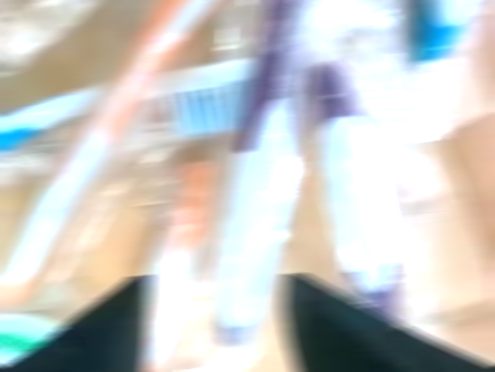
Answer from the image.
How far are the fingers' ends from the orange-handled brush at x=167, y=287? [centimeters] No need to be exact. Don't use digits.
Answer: Three centimetres
